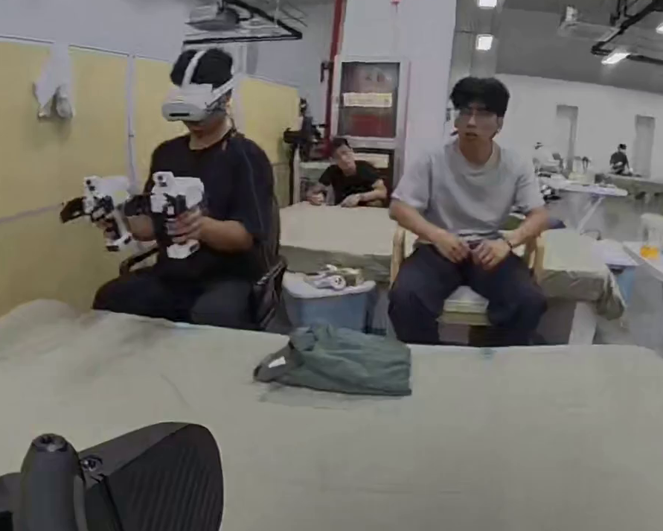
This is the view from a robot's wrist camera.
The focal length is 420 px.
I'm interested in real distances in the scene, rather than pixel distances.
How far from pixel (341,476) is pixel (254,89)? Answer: 2.91 m
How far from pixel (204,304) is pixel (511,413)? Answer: 0.88 m
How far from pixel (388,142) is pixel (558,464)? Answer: 3.49 m
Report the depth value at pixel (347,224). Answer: 2.51 m
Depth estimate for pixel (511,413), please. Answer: 0.76 m
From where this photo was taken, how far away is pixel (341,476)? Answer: 0.65 m
